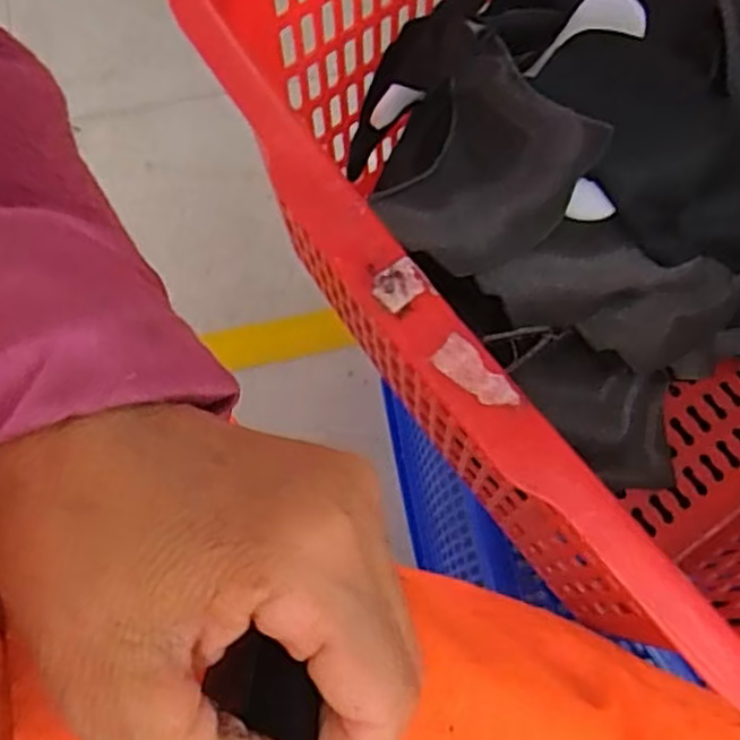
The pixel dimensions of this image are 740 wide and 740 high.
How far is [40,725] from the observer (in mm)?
236

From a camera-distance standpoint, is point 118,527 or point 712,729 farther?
point 712,729

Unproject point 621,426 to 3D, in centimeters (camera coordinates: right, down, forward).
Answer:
(15.4, 3.4, 48.0)

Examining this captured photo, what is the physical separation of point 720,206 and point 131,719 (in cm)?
44.0

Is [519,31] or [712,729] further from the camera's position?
[519,31]

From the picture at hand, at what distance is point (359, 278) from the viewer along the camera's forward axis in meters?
0.287

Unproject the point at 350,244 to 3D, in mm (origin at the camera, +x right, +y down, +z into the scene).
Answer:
(-7, -46, 289)

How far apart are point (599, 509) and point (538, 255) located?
20.1 cm

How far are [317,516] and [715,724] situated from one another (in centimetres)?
22.8

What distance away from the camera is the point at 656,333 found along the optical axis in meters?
0.456

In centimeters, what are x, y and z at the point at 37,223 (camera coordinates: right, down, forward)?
(-7.8, -3.5, 18.5)

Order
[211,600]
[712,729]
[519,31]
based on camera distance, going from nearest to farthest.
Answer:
1. [211,600]
2. [712,729]
3. [519,31]

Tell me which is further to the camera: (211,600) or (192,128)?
(192,128)

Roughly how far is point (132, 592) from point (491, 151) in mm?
360

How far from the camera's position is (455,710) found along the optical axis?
0.895 feet

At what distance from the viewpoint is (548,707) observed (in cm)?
27.6

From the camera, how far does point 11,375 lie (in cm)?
16.3

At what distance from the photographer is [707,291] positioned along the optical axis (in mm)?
464

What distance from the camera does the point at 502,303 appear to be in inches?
16.65

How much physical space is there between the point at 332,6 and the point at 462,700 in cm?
33.9

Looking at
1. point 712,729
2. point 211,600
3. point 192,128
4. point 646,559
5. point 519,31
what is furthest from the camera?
point 192,128

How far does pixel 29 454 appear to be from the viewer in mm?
161

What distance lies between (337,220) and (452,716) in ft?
0.601
